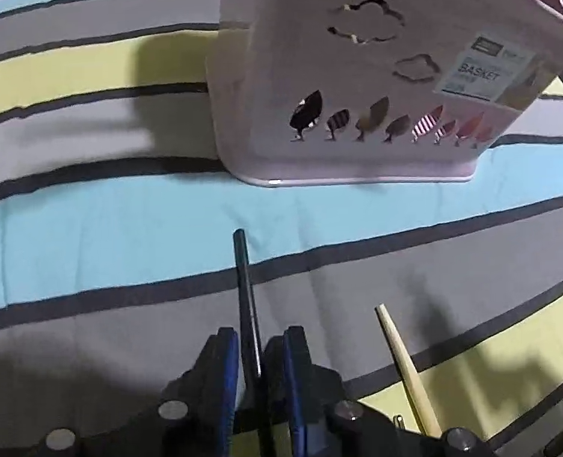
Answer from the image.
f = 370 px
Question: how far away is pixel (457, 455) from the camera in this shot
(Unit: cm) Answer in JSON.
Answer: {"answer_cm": 6.0}

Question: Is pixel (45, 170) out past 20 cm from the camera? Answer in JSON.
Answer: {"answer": false}

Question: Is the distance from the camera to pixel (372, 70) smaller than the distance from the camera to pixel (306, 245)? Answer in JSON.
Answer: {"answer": true}

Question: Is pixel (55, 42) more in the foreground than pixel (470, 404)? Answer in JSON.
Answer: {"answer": false}

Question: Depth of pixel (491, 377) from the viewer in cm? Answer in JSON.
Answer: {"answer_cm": 13.2}

